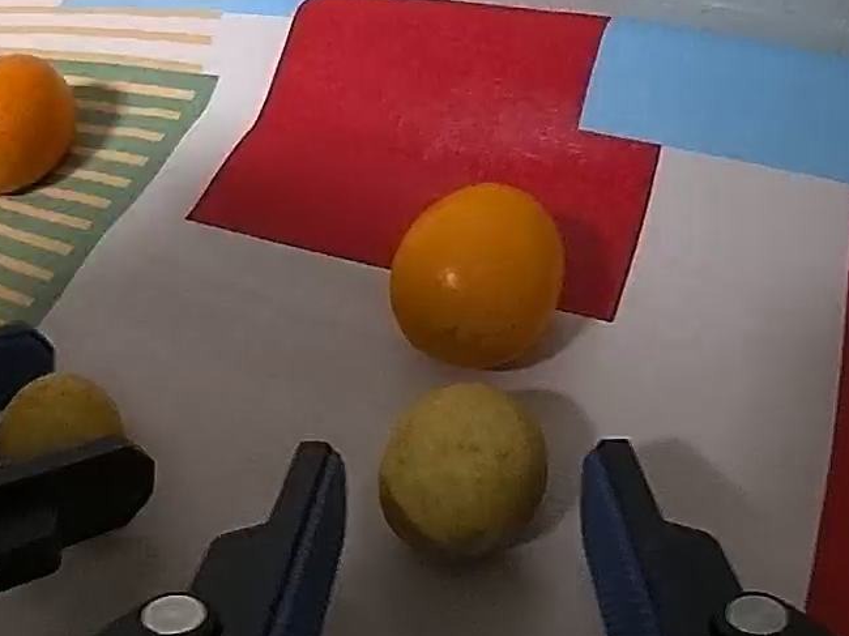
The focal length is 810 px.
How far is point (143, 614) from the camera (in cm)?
7.6
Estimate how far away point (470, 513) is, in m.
0.113
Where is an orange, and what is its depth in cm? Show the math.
Pixel: (483, 263)
Edge pixels: (454, 363), (499, 184)
Size in pixels = sqrt((499 - 454)^2 + (363 - 184)^2) = 185 px
Real size ≈ 3.3 cm
Depth = focal length * real size / size in pixels = 810 * 3.3 / 185 = 14.4 cm
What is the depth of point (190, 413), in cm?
15.2
